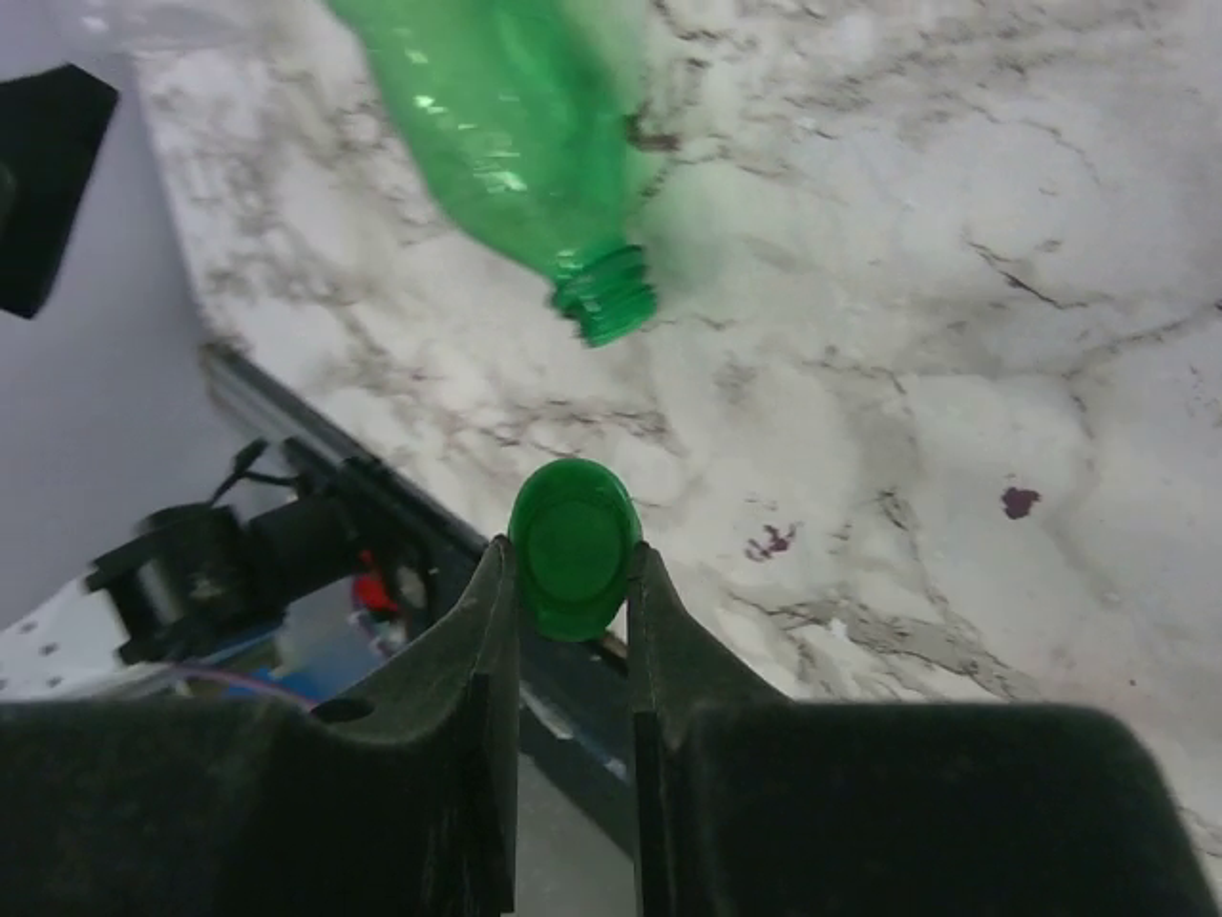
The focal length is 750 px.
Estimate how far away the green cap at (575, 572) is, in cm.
14.5
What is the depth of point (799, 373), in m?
0.215
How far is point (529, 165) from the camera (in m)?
0.208
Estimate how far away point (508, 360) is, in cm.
32.1
